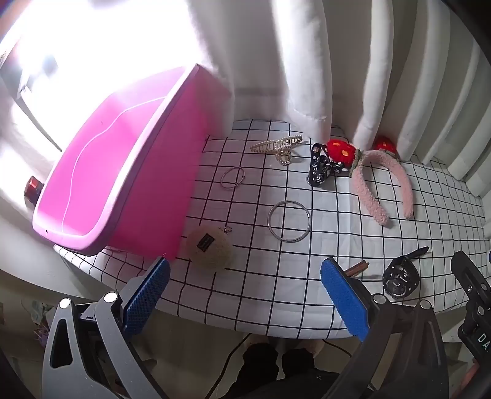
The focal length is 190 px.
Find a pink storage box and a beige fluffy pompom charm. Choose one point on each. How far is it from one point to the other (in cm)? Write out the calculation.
Pink storage box: at (118, 189), depth ≈ 13.2 cm
Beige fluffy pompom charm: at (208, 247), depth ≈ 25.2 cm
Gap across the image ≈ 9.0 cm
Depth gap = 25.2 − 13.2 = 12.0 cm
Distance = √(gap across the image² + depth gap²) = √(9.0² + 12.0²) = 15.0 cm
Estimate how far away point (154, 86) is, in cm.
29.2
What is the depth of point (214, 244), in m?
0.253
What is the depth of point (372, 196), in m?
0.258
